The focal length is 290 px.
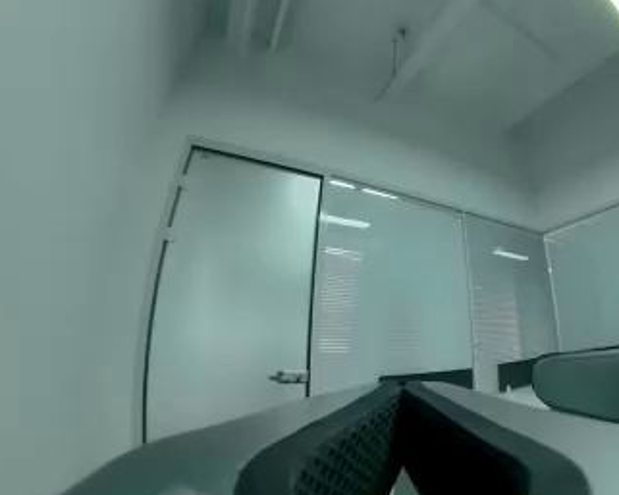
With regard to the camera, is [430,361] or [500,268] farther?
[500,268]

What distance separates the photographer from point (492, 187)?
2468 millimetres

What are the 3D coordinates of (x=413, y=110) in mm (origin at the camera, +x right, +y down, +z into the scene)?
(922, -1302, 2447)

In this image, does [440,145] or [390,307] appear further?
[440,145]

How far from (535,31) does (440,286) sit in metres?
2.407

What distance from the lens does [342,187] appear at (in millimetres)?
2022

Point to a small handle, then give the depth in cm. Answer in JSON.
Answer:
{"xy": [288, 378], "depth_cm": 160.0}

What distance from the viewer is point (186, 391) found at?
1467mm

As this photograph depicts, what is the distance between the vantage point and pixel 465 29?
6.101ft

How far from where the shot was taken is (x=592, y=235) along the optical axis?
1901mm

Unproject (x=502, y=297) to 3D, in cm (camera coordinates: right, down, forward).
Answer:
(162.1, 45.4, 211.0)

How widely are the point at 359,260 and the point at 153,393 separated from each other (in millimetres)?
1410

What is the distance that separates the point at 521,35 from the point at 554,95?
1038mm

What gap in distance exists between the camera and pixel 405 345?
71.20 inches

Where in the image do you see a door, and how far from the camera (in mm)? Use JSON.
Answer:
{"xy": [230, 318], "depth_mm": 1629}

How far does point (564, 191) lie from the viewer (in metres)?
2.236

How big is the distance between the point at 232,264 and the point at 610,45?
3719 millimetres

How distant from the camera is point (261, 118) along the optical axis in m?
1.997
